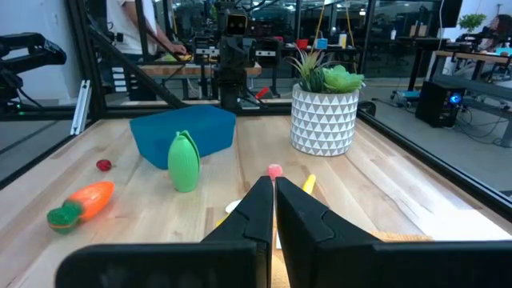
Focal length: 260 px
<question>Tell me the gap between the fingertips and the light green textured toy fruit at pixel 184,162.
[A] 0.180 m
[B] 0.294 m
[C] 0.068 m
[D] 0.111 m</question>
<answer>[B]</answer>
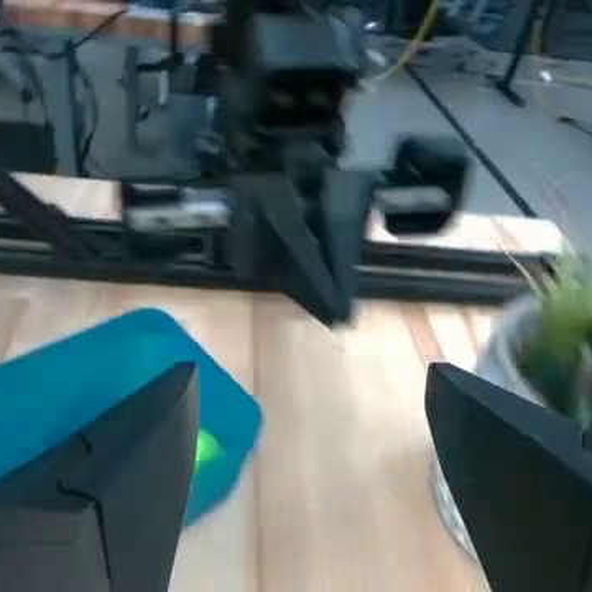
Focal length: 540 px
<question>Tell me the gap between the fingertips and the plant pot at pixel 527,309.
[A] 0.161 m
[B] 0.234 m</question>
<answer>[B]</answer>
